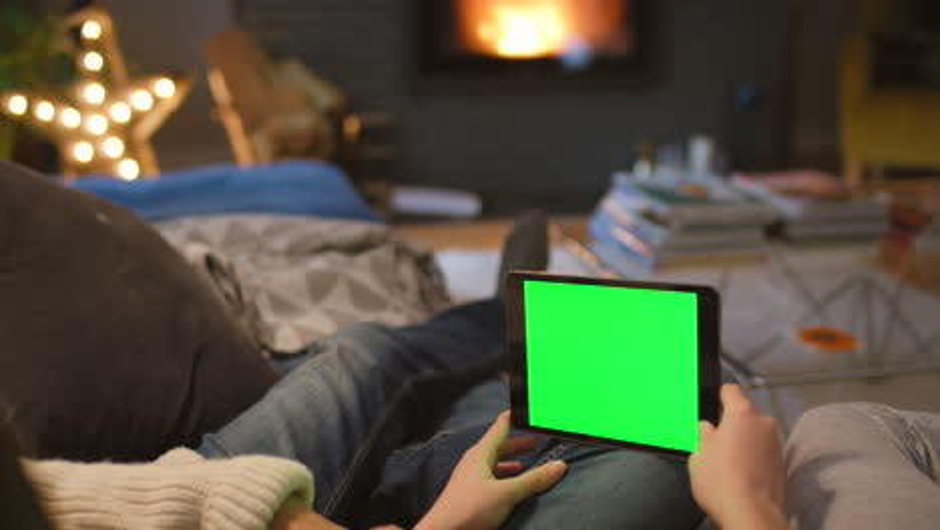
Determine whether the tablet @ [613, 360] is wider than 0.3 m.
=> nope
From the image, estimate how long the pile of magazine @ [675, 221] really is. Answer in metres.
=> ~0.3 m
